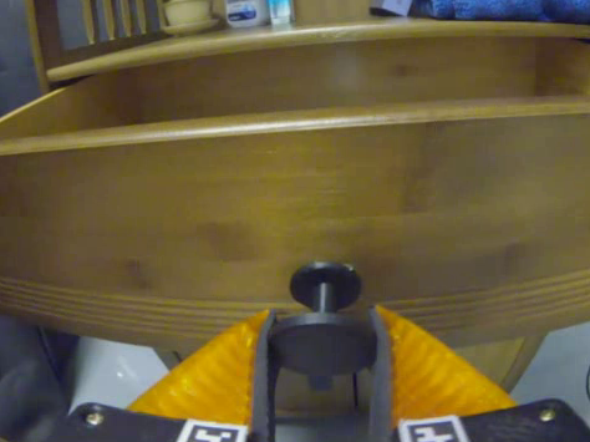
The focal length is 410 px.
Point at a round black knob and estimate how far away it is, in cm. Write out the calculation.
Position in the image: (324, 285)
Endpoints: (290, 286), (361, 286)
Apparent span = 361 - 290 = 71 px
Real span ≈ 2.8 cm
Distance = focal length · real span / apparent span = 410 · 2.8 / 71 = 16.2 cm
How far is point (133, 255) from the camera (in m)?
0.158
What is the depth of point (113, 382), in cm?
64.5
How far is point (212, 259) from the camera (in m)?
0.158
